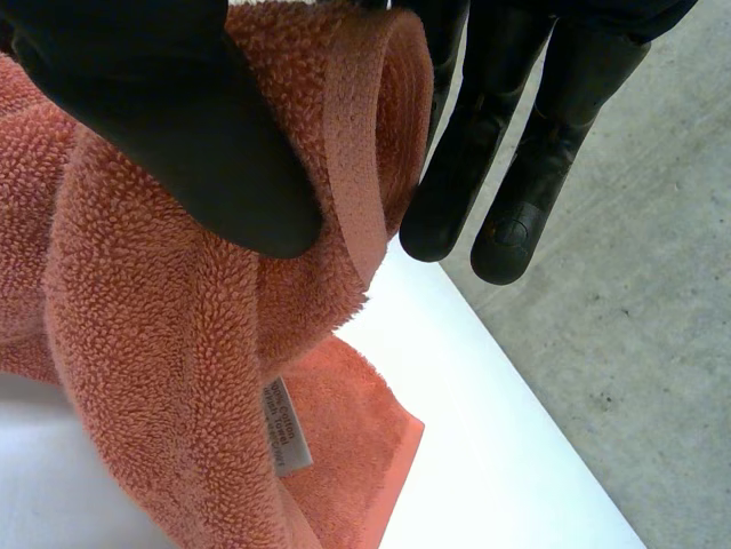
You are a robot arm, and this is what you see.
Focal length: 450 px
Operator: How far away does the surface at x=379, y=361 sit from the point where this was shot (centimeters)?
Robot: 41.6 centimeters
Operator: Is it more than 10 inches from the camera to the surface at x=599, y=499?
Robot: Yes
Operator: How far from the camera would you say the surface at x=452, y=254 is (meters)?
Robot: 0.754 meters
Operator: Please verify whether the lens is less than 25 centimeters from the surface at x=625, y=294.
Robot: No
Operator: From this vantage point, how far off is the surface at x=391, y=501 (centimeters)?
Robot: 30.0 centimeters
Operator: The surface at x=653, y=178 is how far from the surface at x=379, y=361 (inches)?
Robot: 17.9 inches
